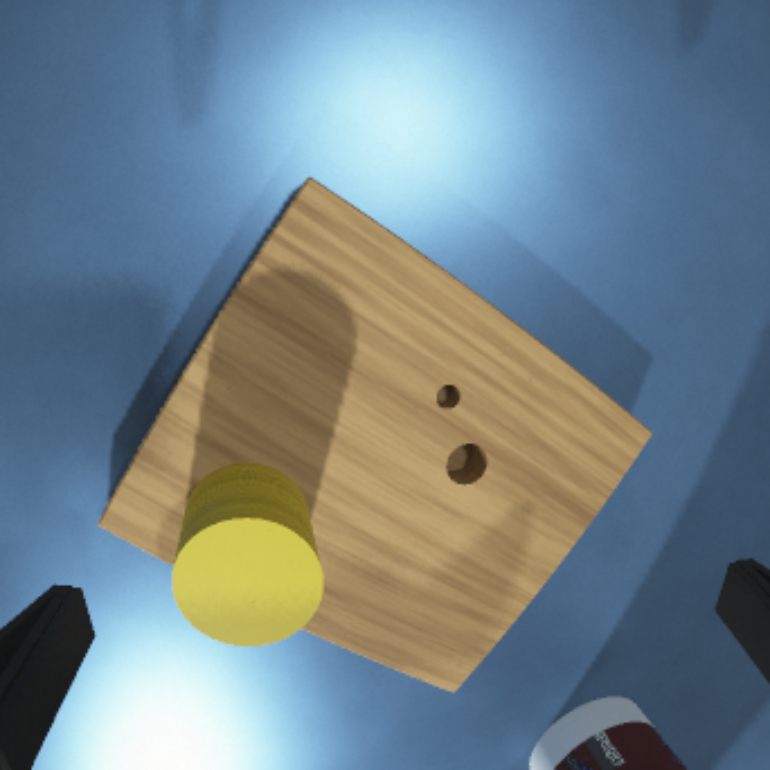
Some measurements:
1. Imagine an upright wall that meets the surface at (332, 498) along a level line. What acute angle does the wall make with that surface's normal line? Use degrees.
0°.
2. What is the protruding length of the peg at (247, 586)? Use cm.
2.9 cm.
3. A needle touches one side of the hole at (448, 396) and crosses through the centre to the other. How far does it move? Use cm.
0.6 cm.
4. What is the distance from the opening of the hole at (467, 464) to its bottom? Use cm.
1.0 cm.
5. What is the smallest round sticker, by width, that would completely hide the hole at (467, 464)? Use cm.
1.0 cm.
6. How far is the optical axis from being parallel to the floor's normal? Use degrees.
18°.
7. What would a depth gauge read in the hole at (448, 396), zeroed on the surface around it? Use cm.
0.6 cm.
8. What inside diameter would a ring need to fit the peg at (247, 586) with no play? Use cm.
2.9 cm.
